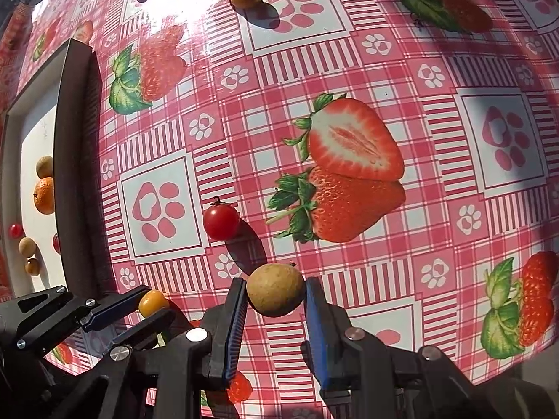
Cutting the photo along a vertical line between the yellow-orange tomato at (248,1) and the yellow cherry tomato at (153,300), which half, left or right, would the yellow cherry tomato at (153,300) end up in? left
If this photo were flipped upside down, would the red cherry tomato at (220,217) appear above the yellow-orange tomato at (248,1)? yes
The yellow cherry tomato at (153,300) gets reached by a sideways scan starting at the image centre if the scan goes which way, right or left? left
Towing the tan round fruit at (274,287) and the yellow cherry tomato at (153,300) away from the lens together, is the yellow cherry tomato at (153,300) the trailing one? no
